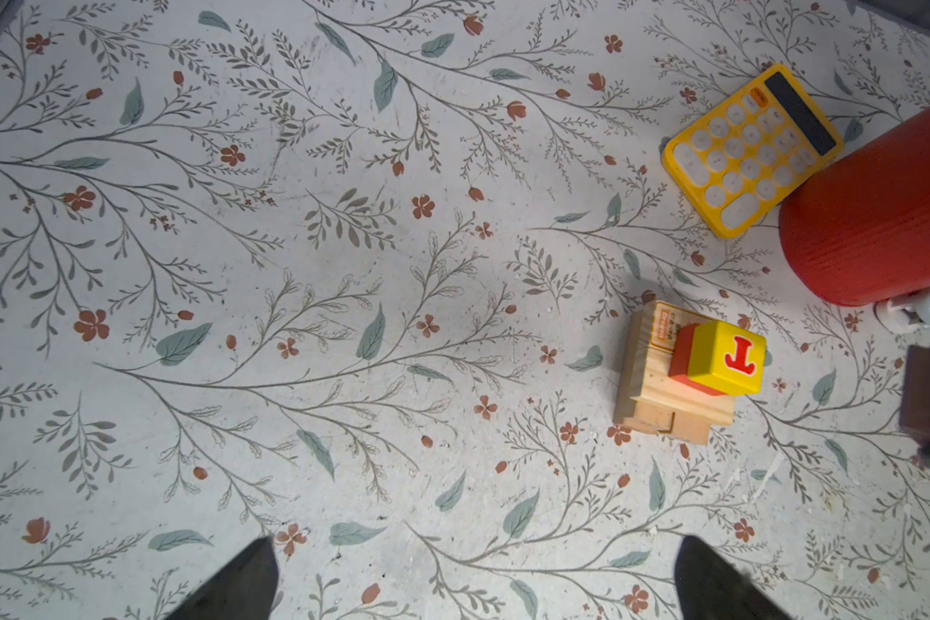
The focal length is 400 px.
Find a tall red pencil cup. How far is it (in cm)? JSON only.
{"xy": [918, 200], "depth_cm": 23.8}
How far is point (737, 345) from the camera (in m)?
0.211
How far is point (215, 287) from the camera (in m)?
0.251
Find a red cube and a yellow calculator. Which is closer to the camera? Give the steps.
Red cube: pixel (685, 359), depth ≈ 23.0 cm
Yellow calculator: pixel (751, 150), depth ≈ 31.8 cm
Comparison: 23.0 < 31.8
Closer: red cube
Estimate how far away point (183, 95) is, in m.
0.270
